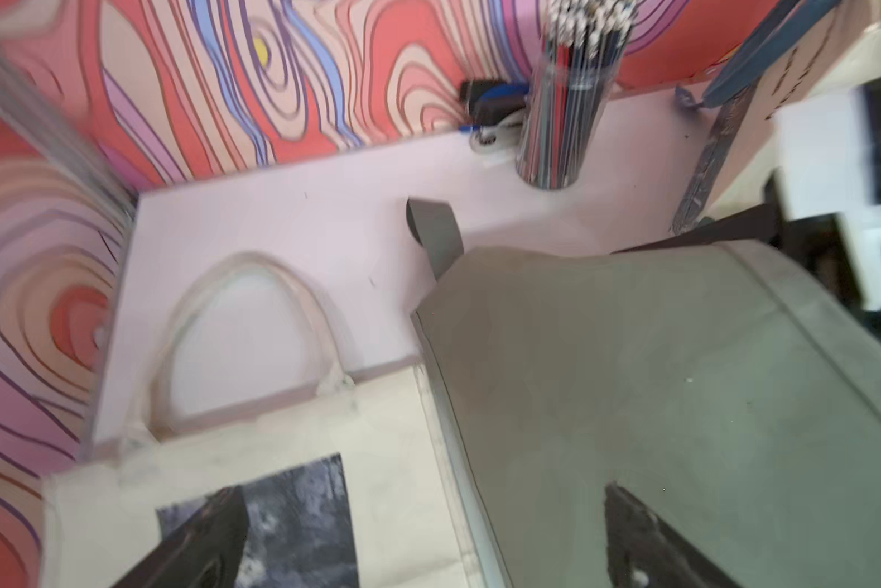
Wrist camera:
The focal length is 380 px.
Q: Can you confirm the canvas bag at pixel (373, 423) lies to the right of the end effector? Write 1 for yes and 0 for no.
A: 0
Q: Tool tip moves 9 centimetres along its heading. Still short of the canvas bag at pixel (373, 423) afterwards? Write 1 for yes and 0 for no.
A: 1
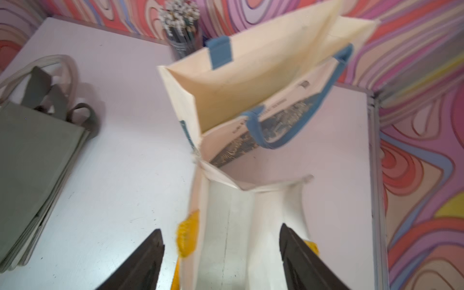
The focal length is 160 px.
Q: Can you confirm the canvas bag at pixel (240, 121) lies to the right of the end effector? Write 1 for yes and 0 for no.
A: 1
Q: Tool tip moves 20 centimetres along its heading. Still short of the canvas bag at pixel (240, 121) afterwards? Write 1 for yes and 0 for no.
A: 0
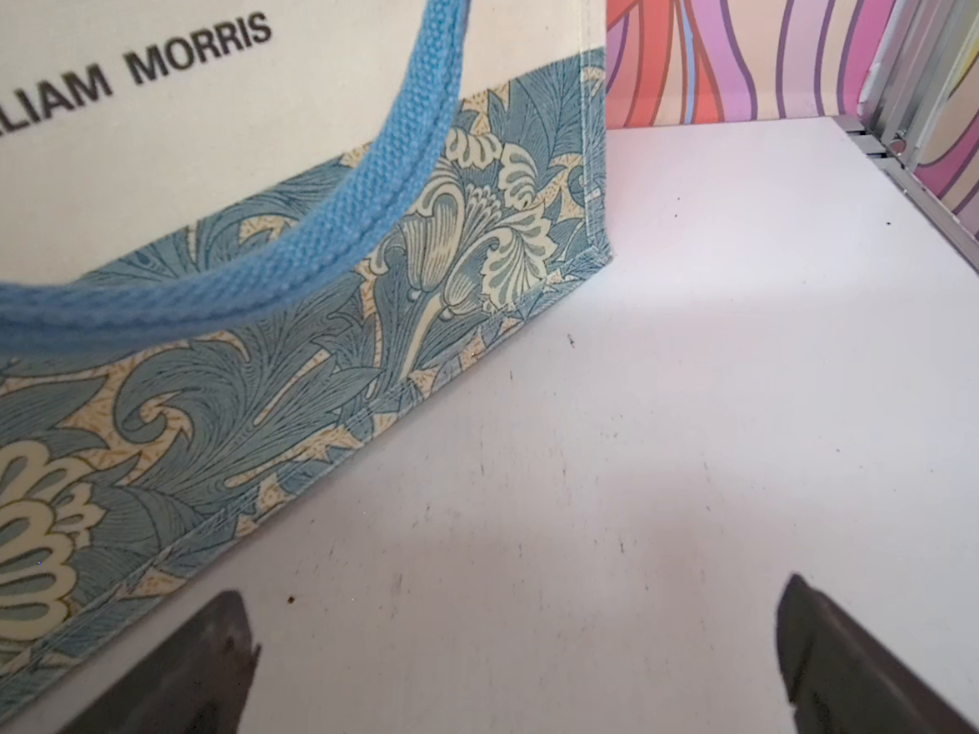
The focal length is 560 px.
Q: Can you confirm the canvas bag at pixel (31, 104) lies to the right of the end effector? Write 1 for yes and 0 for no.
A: 0
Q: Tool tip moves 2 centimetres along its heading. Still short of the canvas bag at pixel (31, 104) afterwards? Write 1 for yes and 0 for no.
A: 1
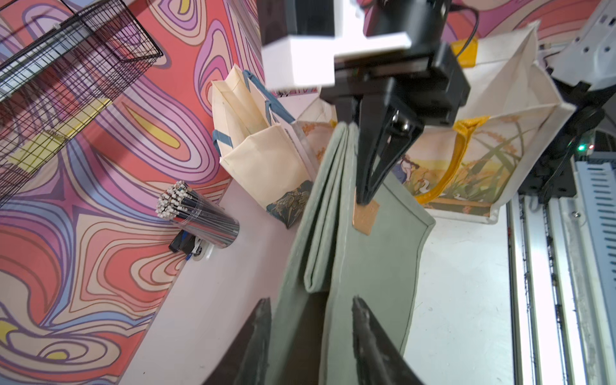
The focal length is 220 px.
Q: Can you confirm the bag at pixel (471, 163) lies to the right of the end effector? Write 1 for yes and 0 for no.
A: 1
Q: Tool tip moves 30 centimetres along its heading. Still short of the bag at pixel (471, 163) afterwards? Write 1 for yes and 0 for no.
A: 0
